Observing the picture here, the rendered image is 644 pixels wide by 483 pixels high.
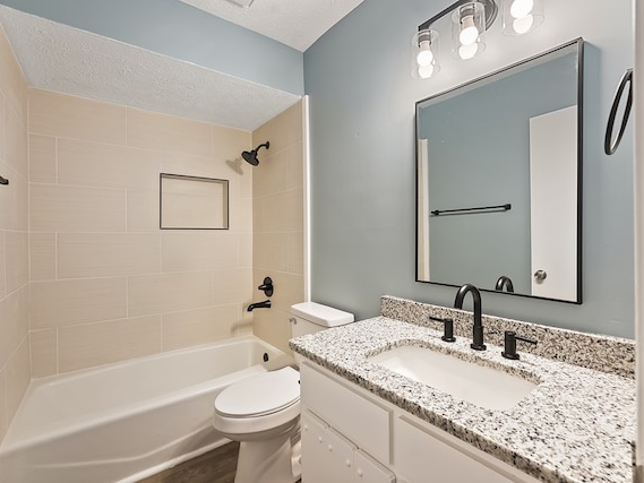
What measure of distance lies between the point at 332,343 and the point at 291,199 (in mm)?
1271

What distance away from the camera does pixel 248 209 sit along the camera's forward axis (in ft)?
8.53

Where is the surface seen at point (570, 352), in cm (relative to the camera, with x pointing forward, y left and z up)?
(94, -75, -34)

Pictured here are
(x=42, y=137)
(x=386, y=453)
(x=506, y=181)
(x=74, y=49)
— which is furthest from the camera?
(x=42, y=137)

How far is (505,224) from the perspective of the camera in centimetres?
114

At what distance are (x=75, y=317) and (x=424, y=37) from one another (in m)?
2.50

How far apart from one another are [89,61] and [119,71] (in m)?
0.14

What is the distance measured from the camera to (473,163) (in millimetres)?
1231

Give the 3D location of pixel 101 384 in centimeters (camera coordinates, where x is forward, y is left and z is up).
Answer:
(195, 145, -93)

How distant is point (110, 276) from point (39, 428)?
2.97ft

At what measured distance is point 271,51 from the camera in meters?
1.89

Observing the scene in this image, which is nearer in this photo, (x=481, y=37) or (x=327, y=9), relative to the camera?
(x=481, y=37)

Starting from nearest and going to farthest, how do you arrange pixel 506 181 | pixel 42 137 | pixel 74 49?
pixel 506 181
pixel 74 49
pixel 42 137

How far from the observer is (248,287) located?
2.60 metres

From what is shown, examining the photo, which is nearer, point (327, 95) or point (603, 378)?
point (603, 378)

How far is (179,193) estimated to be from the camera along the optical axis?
2.28 meters

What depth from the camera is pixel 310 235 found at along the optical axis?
2.03 meters

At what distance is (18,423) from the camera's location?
1419 millimetres

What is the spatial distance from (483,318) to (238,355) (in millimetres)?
1958

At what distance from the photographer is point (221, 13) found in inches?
65.0

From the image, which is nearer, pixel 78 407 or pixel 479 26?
pixel 479 26

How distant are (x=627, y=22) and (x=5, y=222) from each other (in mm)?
2371

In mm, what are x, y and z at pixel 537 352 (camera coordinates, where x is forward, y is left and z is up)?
(1000, -693, -358)
